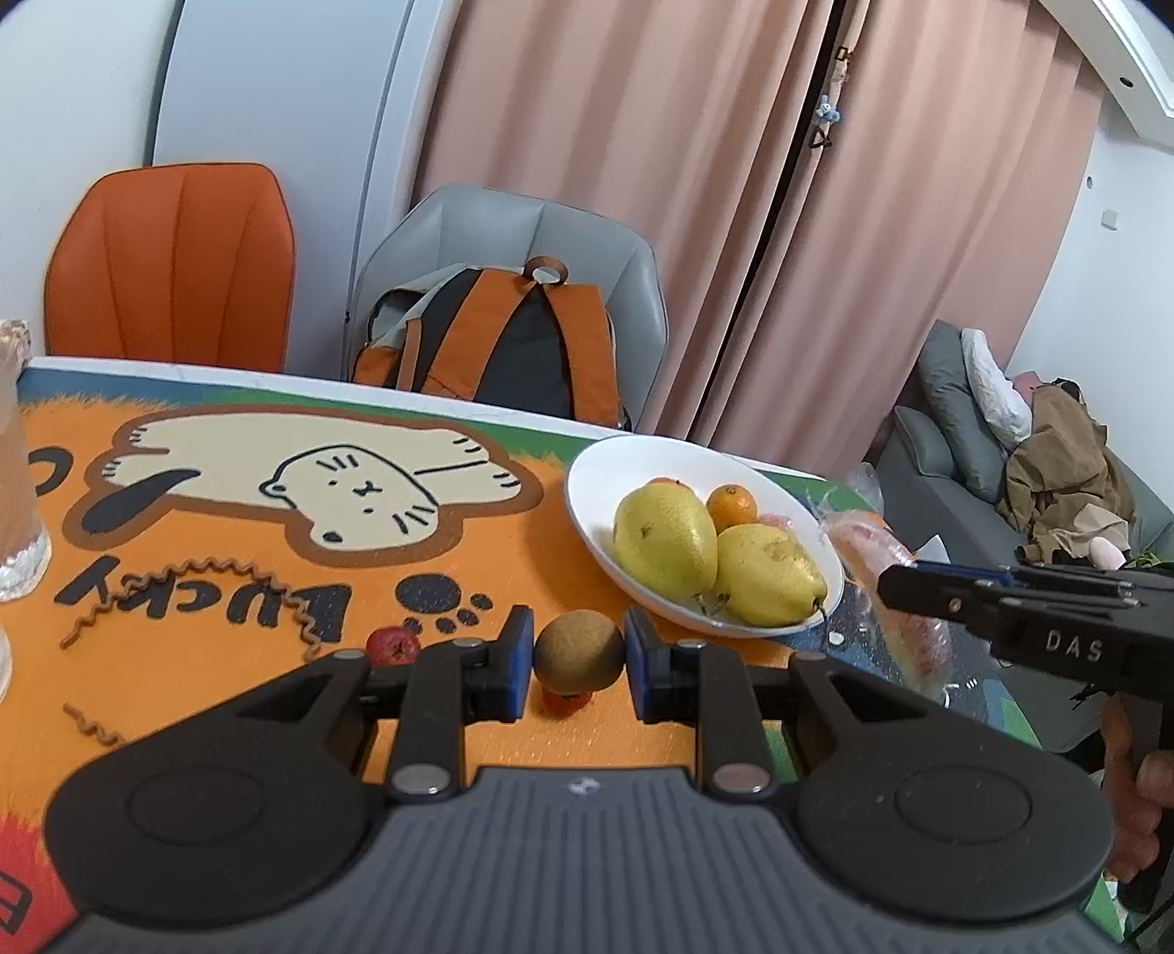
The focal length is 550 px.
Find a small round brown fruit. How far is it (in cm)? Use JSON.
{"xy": [580, 647], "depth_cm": 12.9}
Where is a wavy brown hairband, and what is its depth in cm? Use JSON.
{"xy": [136, 584], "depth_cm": 21.9}
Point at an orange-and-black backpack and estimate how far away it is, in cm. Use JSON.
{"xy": [491, 336], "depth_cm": 69.2}
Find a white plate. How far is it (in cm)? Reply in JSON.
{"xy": [617, 465], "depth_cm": 40.3}
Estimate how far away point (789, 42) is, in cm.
105.0
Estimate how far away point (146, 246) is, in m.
0.644
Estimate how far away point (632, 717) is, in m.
0.262
